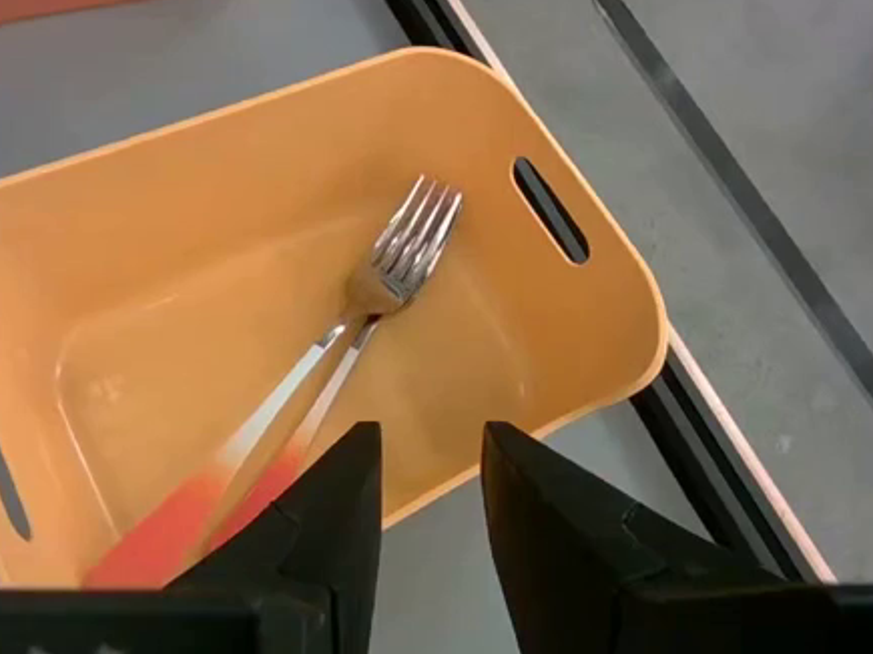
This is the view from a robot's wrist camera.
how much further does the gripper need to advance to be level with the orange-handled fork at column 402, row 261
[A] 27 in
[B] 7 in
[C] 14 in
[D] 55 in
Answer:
B
